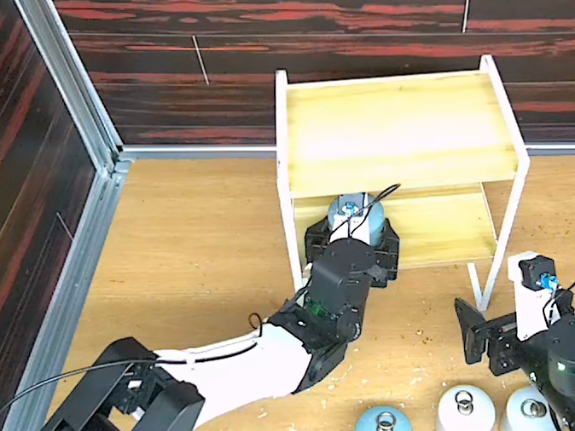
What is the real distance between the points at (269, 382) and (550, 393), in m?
0.29
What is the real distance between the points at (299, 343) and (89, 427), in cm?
22.0
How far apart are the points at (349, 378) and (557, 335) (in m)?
0.42
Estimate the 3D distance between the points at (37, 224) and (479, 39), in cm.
78.8
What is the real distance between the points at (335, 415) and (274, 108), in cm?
44.8
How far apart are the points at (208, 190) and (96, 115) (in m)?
0.25
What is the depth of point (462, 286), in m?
1.05
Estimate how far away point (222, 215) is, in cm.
114.9
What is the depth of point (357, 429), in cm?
81.5
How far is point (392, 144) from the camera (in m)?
0.75
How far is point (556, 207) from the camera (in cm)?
114.1
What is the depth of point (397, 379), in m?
0.94
